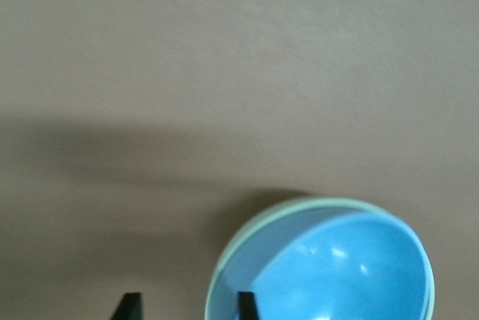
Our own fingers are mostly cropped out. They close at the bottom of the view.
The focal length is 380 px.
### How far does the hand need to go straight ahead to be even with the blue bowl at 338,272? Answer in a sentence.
Along the gripper's pointing direction, the blue bowl at 338,272 lies ahead of the fingertips by 3.1 in.

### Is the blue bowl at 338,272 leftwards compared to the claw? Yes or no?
No.

